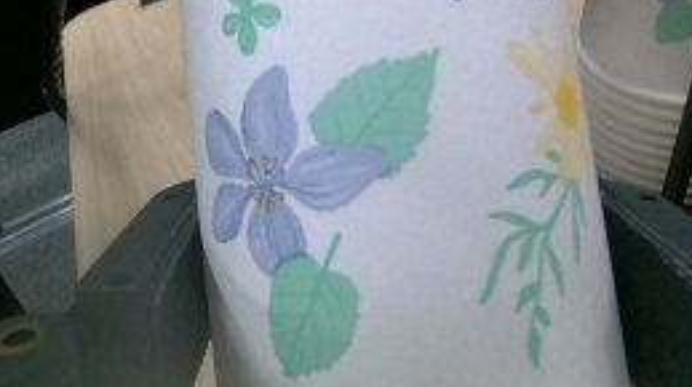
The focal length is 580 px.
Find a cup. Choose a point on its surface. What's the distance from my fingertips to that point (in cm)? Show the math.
Where the fingertips would meet: at (394, 214), depth ≈ 11.2 cm
Cup: at (423, 380), depth ≈ 5.5 cm
Ahead = object depth - fingertip depth = 5.5 - 11.2 = -5.7 cm
Right of the fingertips ≈ -0.2 cm
Down from the fingertips ≈ 1.2 cm
Distance = sqrt(ahead^2 + right^2 + down^2) = sqrt((-5.7)^2 + (-0.2)^2 + 1.2^2) = 5.8 cm
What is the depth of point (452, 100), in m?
0.056
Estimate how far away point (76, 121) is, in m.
0.333
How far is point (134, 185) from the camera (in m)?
0.282
